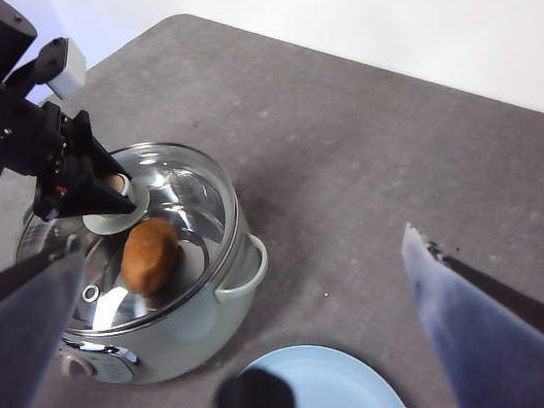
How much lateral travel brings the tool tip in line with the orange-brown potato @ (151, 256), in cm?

It comes to 10.4 centimetres left.

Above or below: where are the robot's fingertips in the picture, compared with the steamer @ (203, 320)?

In the picture, the robot's fingertips are above the steamer @ (203, 320).

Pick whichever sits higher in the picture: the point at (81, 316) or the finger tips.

The finger tips are higher in the picture.

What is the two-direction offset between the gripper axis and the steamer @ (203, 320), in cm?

Shift 4.3 centimetres left and 24.0 centimetres down.

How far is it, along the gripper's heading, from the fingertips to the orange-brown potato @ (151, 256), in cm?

The orange-brown potato @ (151, 256): 32.1 centimetres.

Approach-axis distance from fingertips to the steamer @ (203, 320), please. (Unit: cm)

About 25.2 centimetres, forward only.

